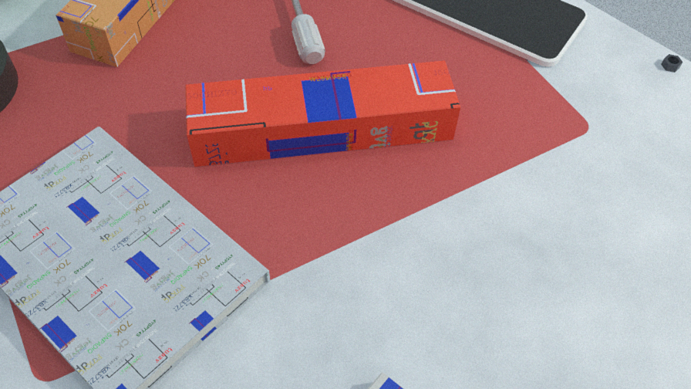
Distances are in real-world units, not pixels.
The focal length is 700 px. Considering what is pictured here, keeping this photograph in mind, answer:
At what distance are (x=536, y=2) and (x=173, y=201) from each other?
13.73 inches

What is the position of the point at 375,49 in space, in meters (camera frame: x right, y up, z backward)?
(0.025, 0.117, -0.571)

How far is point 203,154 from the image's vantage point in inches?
19.15

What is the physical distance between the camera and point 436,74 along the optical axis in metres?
0.51

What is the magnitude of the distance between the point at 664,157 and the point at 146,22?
41.3 cm

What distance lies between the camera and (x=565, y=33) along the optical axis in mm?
575

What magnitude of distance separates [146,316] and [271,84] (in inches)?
7.17

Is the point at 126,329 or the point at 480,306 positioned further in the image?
the point at 480,306

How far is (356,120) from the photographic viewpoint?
48.2 centimetres

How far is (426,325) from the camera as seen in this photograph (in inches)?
16.90

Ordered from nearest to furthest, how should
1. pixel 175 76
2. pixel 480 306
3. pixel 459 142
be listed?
1. pixel 480 306
2. pixel 459 142
3. pixel 175 76

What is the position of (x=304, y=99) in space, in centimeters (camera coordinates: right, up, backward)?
(-2.9, 6.6, -48.8)

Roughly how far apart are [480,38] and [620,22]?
12.5 cm

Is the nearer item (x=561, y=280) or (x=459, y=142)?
(x=561, y=280)

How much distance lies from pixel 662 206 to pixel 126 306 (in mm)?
360

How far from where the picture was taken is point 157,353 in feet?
1.31

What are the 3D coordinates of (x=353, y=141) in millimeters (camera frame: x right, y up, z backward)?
(6, 38, -500)

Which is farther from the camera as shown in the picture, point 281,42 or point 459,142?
point 281,42

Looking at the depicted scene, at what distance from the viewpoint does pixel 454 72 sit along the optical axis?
0.56 m

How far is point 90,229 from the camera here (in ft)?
1.47

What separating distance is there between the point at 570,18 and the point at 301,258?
31.5 centimetres

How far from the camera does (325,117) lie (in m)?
0.48

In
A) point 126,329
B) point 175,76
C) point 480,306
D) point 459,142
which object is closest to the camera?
point 126,329
